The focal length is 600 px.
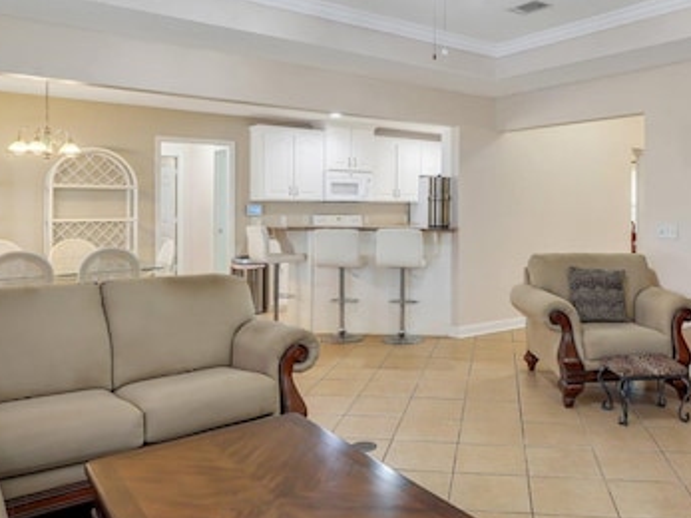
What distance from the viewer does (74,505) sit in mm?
2761

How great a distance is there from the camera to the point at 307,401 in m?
4.34

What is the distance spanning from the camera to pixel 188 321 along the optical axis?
3526 mm

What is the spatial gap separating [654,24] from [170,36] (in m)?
3.34

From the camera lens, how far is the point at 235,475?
6.92 ft

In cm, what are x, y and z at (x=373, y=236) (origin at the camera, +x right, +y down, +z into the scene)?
(32, -24, 612)

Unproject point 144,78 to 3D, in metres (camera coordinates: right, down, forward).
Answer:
(-1.36, -1.27, 4.42)

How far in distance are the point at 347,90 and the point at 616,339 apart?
304 cm

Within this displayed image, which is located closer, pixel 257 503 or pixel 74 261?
pixel 257 503

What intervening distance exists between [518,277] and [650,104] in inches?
99.5

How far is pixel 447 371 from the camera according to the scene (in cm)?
489

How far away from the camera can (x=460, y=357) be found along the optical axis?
5.32 m

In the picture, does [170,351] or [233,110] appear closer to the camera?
[170,351]

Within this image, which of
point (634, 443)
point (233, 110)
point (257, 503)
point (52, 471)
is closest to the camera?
point (257, 503)

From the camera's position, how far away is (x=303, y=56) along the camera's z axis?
4.62 m

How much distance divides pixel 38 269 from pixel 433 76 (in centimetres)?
331

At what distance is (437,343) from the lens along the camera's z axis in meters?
5.88

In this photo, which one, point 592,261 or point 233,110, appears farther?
point 233,110

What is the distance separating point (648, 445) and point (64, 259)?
5081 mm

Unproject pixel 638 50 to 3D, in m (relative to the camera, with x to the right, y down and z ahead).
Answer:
(2.14, -1.52, 3.99)

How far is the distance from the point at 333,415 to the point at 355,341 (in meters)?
2.14

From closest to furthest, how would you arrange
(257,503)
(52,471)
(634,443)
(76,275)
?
(257,503) < (52,471) < (634,443) < (76,275)

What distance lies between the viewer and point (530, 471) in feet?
9.86
